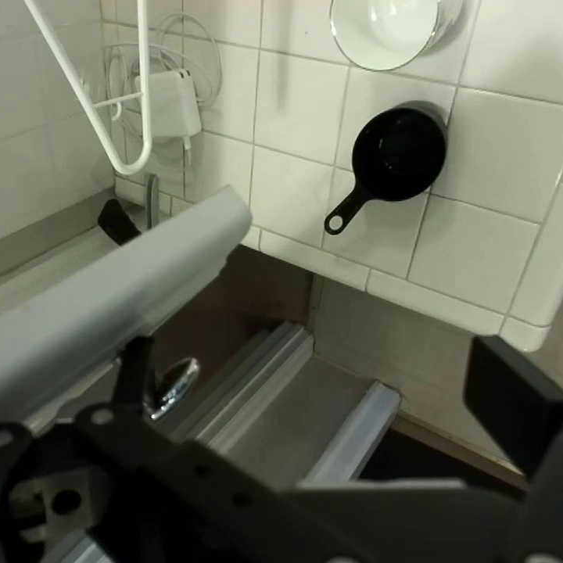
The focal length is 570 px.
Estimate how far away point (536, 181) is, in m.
0.547
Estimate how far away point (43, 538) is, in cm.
11.3
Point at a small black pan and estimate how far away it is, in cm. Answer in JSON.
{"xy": [401, 145], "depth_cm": 59.0}
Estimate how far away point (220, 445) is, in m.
1.751
